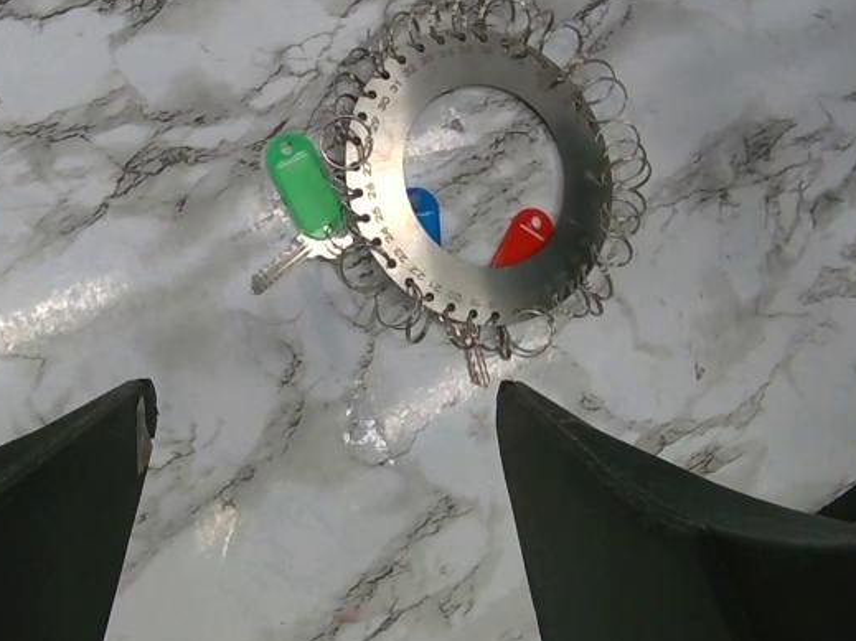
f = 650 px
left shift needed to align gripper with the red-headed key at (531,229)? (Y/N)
N

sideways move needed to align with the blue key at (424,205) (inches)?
right: 1.6in

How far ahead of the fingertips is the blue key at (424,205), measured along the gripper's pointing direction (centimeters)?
14.5cm

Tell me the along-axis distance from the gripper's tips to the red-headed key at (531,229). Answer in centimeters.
15.0cm

